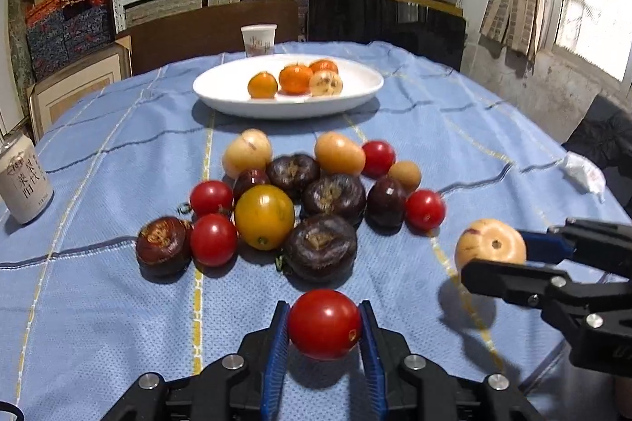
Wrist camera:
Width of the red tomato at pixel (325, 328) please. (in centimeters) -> Roughly 3 cm.
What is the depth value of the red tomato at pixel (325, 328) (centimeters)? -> The depth is 10 cm.
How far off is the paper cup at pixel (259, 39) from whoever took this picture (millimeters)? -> 436 mm or so.
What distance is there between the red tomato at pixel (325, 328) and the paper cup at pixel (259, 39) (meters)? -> Around 0.56 m.
